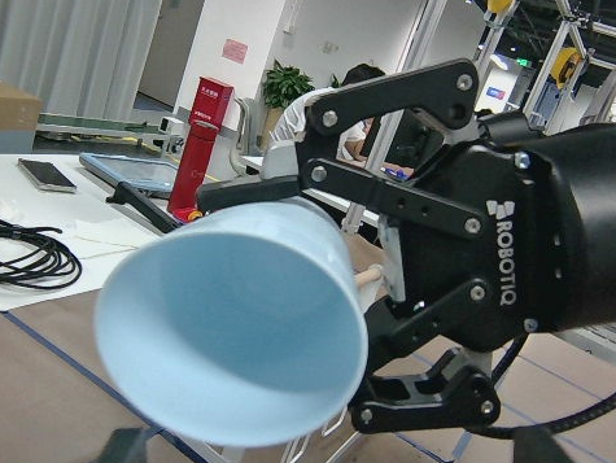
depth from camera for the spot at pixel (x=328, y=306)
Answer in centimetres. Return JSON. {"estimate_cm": 20.6}
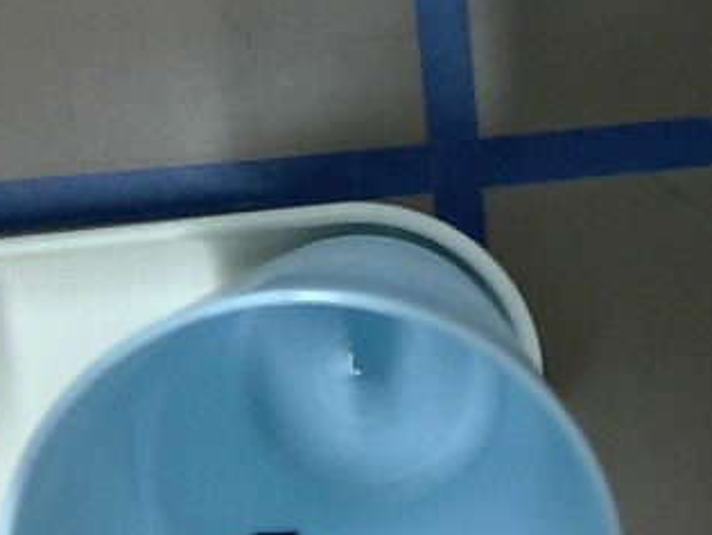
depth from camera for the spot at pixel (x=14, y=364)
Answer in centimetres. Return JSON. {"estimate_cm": 21.8}
